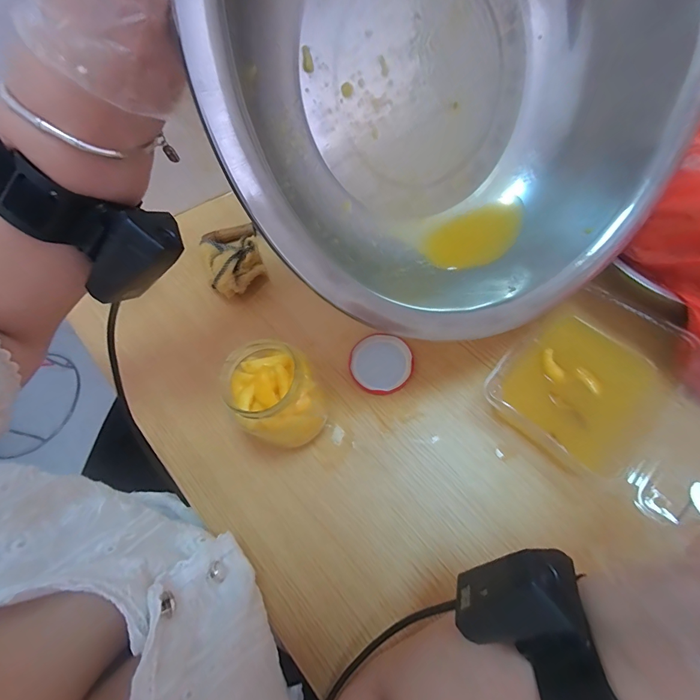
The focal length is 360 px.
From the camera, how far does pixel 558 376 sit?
372 millimetres

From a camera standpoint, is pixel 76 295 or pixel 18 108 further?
pixel 76 295

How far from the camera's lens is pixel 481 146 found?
1.158 feet

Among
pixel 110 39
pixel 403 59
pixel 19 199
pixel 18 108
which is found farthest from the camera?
pixel 403 59

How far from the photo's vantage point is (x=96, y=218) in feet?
0.69

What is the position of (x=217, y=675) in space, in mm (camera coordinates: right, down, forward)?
(-78, 192, 212)

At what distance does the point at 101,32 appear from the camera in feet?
0.48

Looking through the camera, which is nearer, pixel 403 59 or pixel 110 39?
pixel 110 39

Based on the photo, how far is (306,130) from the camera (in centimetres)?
29.5

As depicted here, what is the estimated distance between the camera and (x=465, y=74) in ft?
1.06

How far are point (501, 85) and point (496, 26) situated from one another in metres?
0.04

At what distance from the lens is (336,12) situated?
0.27m

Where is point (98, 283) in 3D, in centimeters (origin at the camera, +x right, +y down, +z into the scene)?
(-16.0, -4.3, 22.9)

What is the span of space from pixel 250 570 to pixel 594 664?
23.6cm

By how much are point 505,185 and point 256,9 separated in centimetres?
26.3

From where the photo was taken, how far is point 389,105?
1.037 feet

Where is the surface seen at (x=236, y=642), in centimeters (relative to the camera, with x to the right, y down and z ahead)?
(-7.4, 19.2, 23.6)

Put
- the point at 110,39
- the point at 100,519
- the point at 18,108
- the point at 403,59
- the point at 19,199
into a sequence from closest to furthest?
the point at 110,39 → the point at 18,108 → the point at 19,199 → the point at 100,519 → the point at 403,59

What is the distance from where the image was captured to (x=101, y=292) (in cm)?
23.4

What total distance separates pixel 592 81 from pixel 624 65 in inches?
0.92

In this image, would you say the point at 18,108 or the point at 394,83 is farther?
the point at 394,83

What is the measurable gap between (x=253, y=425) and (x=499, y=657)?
0.22 meters

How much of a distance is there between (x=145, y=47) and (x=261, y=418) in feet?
0.75
